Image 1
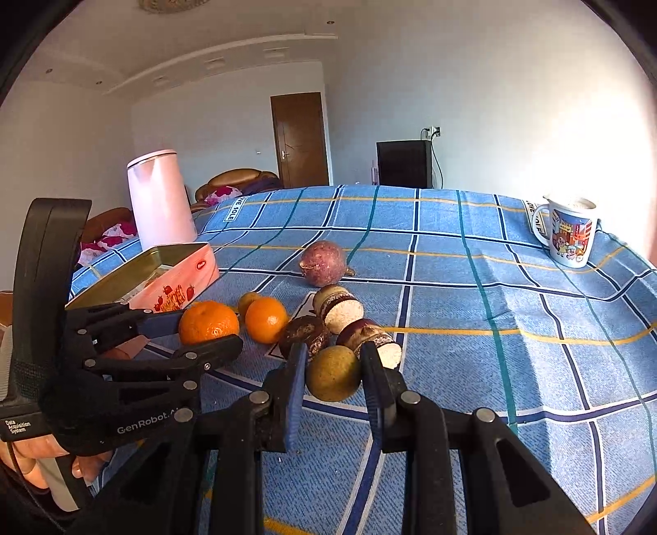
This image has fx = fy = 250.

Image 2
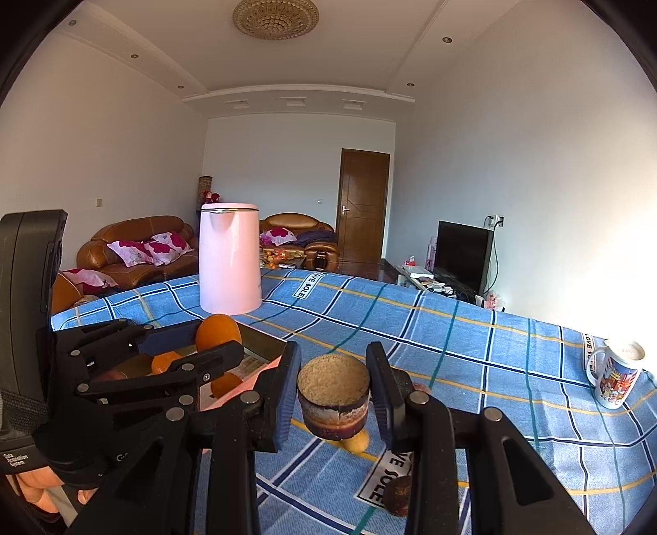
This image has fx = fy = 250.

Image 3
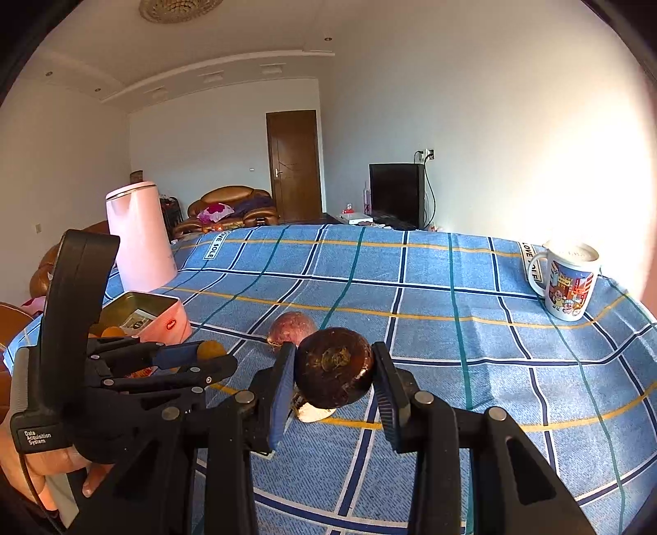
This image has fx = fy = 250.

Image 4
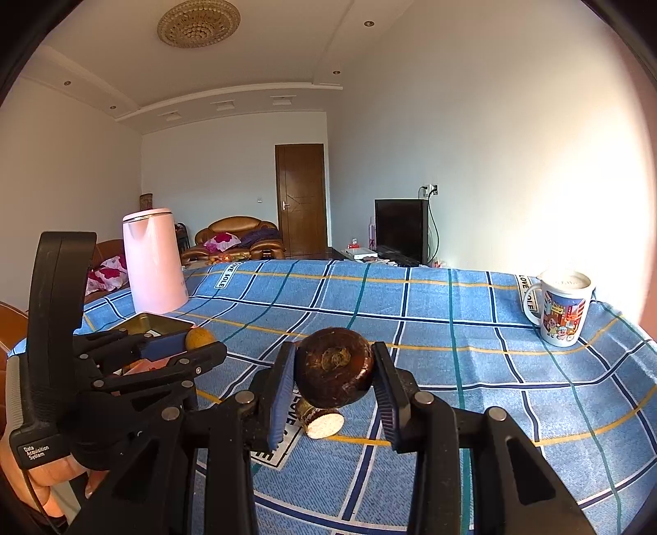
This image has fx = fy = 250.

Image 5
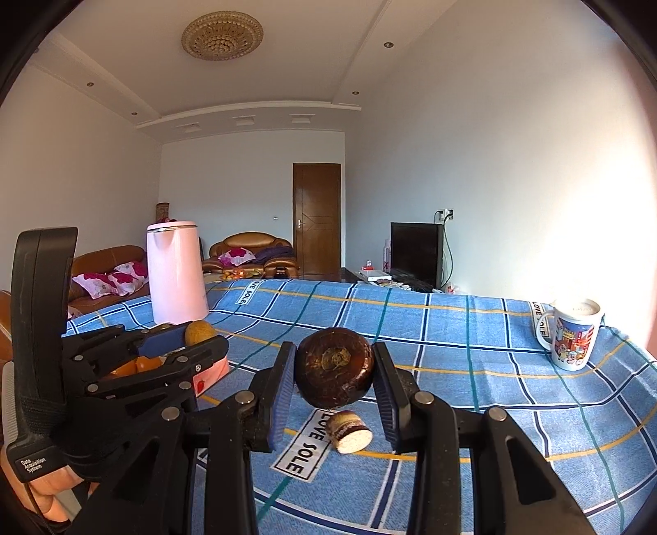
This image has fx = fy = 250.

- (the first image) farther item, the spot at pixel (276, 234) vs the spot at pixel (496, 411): spot at pixel (276, 234)
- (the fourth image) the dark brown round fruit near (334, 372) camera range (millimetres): 101
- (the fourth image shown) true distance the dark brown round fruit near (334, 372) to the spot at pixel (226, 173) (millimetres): 4562
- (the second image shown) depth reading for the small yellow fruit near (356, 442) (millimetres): 195
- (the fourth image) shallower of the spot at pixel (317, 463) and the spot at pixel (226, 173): spot at pixel (317, 463)
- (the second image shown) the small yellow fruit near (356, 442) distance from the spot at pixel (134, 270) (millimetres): 2216
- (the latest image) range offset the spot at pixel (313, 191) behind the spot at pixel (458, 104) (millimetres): 3113
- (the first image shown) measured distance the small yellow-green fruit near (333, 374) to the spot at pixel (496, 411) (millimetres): 104
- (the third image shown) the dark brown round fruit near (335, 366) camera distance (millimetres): 103
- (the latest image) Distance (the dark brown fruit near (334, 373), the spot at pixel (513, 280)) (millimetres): 1394
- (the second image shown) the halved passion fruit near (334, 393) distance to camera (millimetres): 95
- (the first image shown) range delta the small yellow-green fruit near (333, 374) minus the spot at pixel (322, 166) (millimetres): -4141
